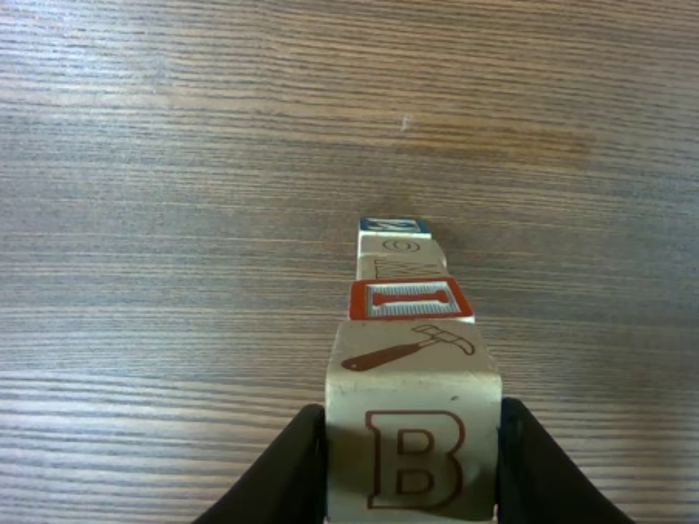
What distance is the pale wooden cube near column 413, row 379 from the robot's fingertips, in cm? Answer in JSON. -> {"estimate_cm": 1.5}
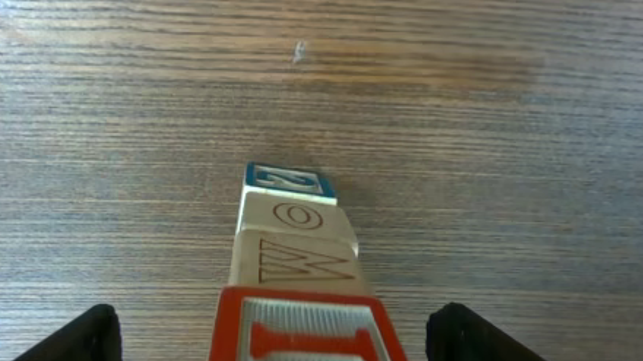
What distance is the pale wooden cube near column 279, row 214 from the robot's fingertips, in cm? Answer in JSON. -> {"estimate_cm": 4.2}
